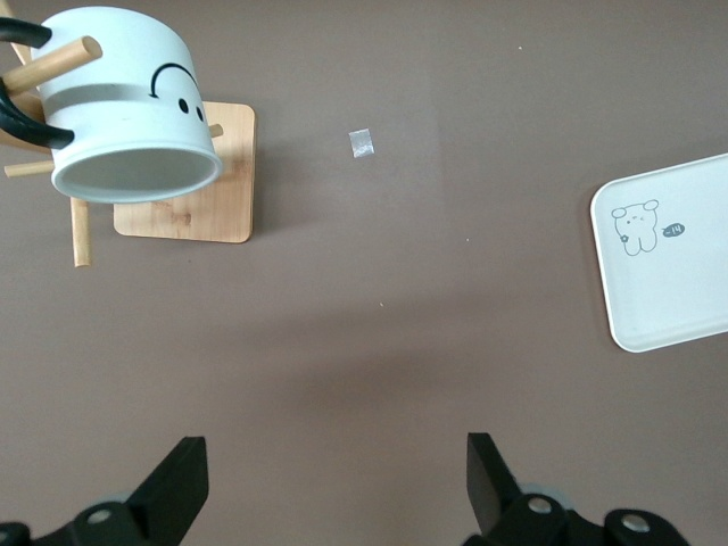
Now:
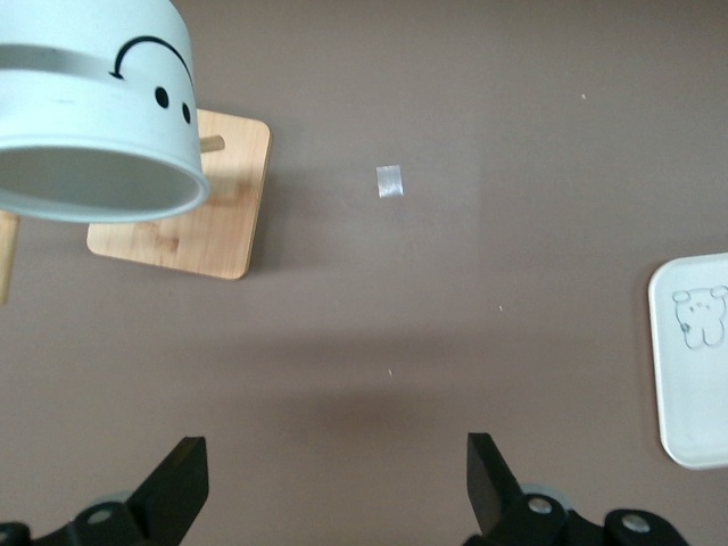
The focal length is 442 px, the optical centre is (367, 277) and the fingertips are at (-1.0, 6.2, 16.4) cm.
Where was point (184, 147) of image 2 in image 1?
[202, 138]
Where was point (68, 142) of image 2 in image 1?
[133, 146]
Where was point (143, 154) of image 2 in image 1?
[179, 147]
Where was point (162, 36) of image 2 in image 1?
[176, 61]
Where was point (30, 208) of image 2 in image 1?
[97, 196]
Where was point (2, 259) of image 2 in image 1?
[84, 234]
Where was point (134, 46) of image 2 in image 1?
[160, 72]
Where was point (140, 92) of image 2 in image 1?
[170, 105]
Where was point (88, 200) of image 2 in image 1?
[136, 186]
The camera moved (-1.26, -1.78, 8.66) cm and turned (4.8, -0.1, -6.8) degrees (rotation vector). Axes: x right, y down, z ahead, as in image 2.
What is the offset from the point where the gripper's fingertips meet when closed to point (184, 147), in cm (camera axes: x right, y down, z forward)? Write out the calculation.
In image 1: (202, 138)
Lens distortion: small
Without the rotation = (202, 138) rotated by (-4.8, 0.1, 6.8) degrees = (222, 160)
Shift in x = 222 - 184 = 38 px
Pixels from centre = 222 - 367 = -145 px
Depth = (focal length · move right - pixels from centre · move ahead) / shift = (442 · (-1.26) - (-145) · 8.66) / 38 = (-556.92 - (-1255.7)) / 38 = 698.78 / 38 = 18.4 cm
Right of the camera = (x - centre x) · depth / focal length = (184 - 367) · 18.4 / 442 = -7.6 cm
Down from the camera = (y - centre y) · depth / focal length = (147 - 277) · 18.4 / 442 = -5.4 cm
Offset = (right, down, depth) - fingertips = (-7.6, -5.4, 18.4) - (-1.0, 6.2, 16.4) = (-6.6, -11.6, 2.0) cm
Between the fingers? no
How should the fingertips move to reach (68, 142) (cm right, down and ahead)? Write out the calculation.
In image 1: (133, 146)
Lens distortion: small
Without the rotation = (133, 146) rotated by (-4.8, 0.1, 6.8) degrees = (154, 160)
Shift in x = 154 - 68 = 86 px
Pixels from centre = 154 - 367 = -213 px
Depth = (focal length · move right - pixels from centre · move ahead) / shift = (442 · (-1.26) - (-213) · 8.66) / 86 = (-556.92 - (-1844.58)) / 86 = 1287.66 / 86 = 15.0 cm
Right of the camera = (x - centre x) · depth / focal length = (68 - 367) · 15.0 / 442 = -10.1 cm
Down from the camera = (y - centre y) · depth / focal length = (142 - 277) · 15.0 / 442 = -4.6 cm
Offset = (right, down, depth) - fingertips = (-10.1, -4.6, 15.0) - (-1.0, 6.2, 16.4) = (-9.1, -10.8, -1.4) cm
Between the fingers? no
